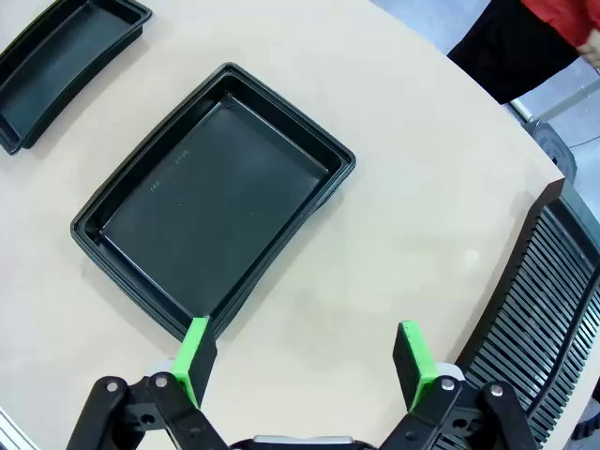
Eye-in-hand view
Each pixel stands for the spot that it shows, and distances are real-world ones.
* **line length pixel x=142, y=130 to pixel x=459, y=249:** 0.31 m
* **pixel x=201, y=143 camera depth:** 0.27 m
* **camera-to-pixel x=195, y=266 distance:** 0.25 m
* **depth at pixel x=427, y=113:** 0.31 m
